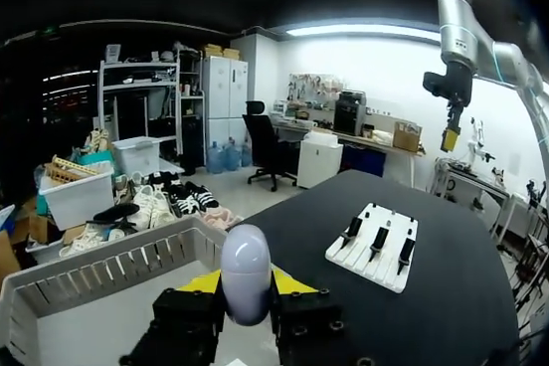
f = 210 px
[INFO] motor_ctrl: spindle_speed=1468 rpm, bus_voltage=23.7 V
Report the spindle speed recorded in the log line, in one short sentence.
The spindle speed recorded is 1468 rpm.

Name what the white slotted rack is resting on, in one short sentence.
The white slotted rack is on the dark table.

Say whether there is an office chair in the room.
Yes, there is.

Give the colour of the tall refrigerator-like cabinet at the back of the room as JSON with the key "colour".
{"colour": "white"}

